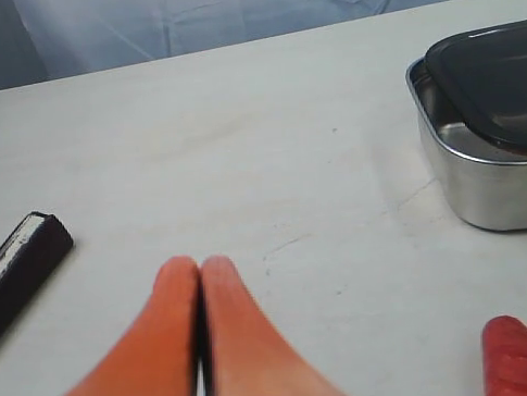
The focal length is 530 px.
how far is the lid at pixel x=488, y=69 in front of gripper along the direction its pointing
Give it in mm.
259 millimetres
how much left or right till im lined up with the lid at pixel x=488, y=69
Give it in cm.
right by 19.7 centimetres
